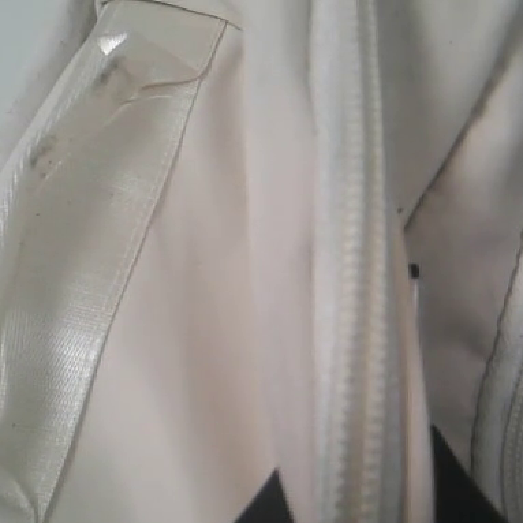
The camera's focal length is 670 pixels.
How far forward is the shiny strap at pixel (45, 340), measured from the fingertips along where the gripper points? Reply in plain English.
That'd be 7.2 centimetres.
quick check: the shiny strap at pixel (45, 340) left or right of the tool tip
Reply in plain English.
Should be left.
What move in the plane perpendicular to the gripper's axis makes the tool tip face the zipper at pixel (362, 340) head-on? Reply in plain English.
That's 0.1 centimetres left and 3.4 centimetres up.
